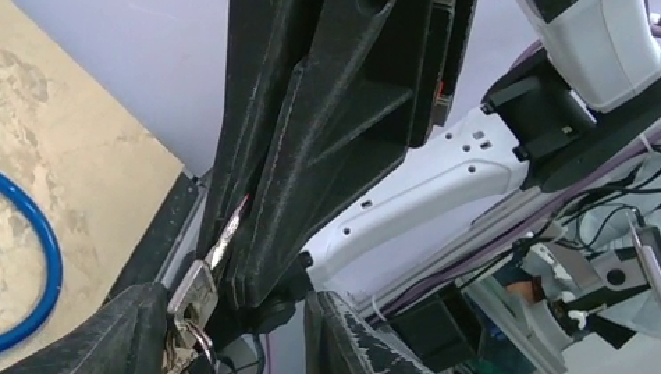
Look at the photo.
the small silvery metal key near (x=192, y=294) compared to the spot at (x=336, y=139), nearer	the small silvery metal key near (x=192, y=294)
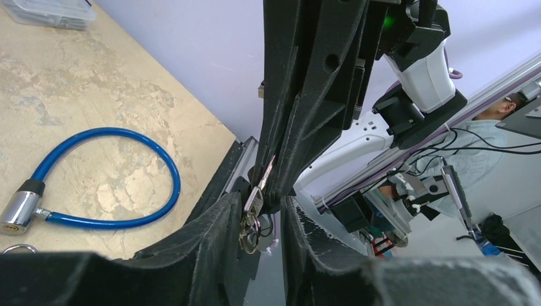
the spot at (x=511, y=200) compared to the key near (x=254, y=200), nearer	the key near (x=254, y=200)
